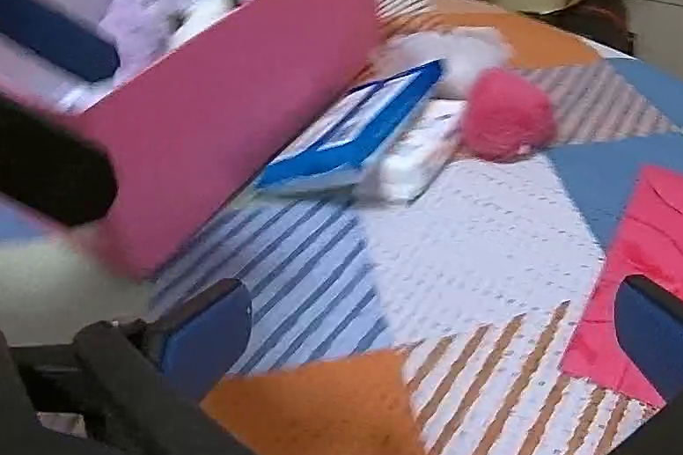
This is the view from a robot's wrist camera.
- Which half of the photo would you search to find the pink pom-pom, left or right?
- Right.
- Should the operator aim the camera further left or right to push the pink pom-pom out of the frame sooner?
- Left.
